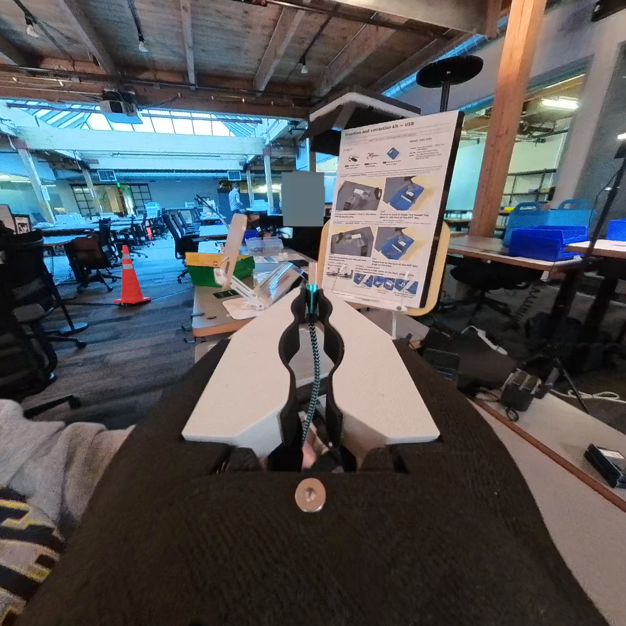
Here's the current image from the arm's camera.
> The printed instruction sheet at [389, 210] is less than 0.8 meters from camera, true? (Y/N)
Y
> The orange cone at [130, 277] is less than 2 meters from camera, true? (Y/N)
N
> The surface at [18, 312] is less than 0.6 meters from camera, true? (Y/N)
N
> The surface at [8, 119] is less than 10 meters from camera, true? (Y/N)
Y
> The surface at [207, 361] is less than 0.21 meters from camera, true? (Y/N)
Y
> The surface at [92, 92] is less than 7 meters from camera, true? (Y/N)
Y
